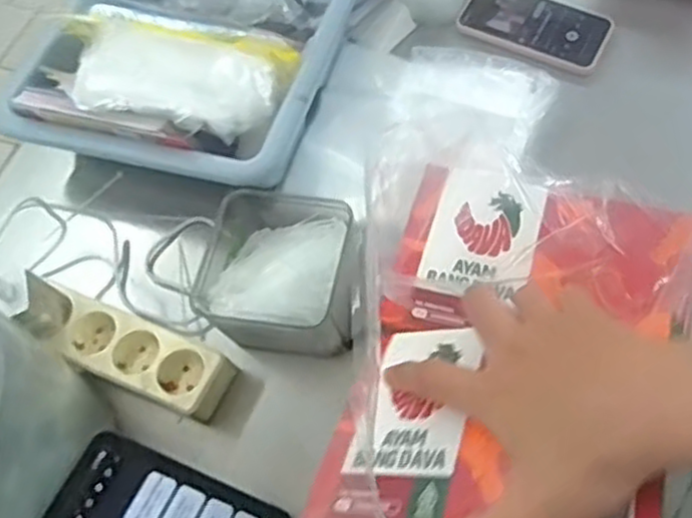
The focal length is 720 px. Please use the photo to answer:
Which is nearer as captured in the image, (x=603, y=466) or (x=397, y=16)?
(x=603, y=466)

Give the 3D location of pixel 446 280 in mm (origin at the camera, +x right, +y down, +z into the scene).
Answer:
(61, 12, 423)

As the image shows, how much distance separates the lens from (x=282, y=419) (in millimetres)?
766

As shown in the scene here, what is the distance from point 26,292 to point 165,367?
122 mm

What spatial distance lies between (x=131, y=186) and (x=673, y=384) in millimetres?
619

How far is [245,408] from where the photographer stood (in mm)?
670

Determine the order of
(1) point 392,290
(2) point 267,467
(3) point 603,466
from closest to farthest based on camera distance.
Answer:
(3) point 603,466, (1) point 392,290, (2) point 267,467

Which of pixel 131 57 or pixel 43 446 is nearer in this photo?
pixel 43 446

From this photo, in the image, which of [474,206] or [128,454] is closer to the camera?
[474,206]

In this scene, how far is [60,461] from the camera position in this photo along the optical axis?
0.547 m

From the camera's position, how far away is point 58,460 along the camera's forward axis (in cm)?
54.7

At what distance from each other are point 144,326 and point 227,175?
0.478ft

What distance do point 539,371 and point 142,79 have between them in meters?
0.484

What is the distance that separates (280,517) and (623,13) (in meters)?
0.652

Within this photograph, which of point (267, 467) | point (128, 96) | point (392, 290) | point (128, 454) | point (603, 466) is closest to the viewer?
point (603, 466)

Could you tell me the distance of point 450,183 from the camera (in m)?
0.454

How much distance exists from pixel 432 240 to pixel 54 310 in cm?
36.2

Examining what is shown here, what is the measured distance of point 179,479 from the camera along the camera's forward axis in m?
0.553

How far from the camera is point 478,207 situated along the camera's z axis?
1.445ft

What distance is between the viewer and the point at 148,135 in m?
0.661

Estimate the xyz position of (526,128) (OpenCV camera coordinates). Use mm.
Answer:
(178, -128, 682)

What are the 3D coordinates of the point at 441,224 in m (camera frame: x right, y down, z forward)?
(0.060, -0.021, 0.440)

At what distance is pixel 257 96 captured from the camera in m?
0.662
